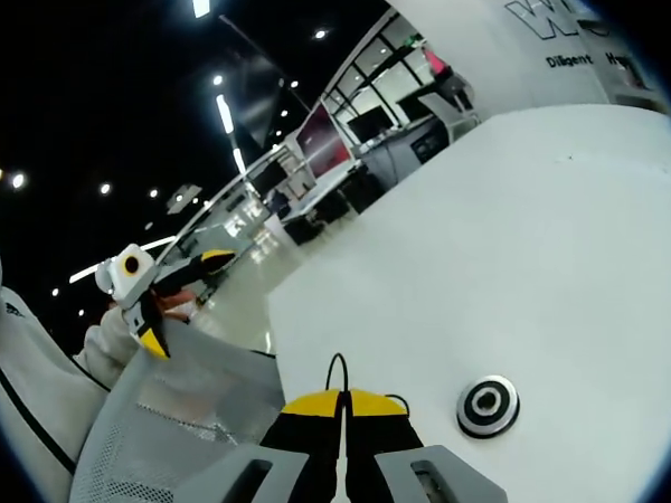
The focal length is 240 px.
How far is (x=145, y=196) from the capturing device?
9.822ft

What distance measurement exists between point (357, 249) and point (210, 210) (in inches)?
186.86

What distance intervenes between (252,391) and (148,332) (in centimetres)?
16.1

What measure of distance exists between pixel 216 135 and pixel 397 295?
392.9cm

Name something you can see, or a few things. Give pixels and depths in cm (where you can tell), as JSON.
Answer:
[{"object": "metal wheel", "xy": [488, 406], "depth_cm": 9.7}, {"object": "thin black rubber ring", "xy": [339, 370]}]

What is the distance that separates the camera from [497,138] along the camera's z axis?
504mm

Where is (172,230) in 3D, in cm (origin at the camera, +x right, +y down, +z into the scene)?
(-349.2, -51.9, 419.8)

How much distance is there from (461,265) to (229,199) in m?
4.887

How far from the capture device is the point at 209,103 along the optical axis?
2319 millimetres

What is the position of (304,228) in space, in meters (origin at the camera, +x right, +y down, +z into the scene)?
(-0.519, -0.390, 3.961)

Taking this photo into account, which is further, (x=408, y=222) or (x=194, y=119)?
(x=194, y=119)

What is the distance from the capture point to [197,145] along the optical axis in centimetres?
299.4

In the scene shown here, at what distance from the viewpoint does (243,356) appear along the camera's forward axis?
31.4 cm

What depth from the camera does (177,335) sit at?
0.863 feet

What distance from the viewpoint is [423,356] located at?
0.609 feet

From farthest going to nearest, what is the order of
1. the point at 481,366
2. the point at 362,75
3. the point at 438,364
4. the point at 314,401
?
the point at 362,75 → the point at 438,364 → the point at 481,366 → the point at 314,401

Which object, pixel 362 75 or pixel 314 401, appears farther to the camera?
pixel 362 75

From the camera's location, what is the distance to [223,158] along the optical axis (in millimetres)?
3807
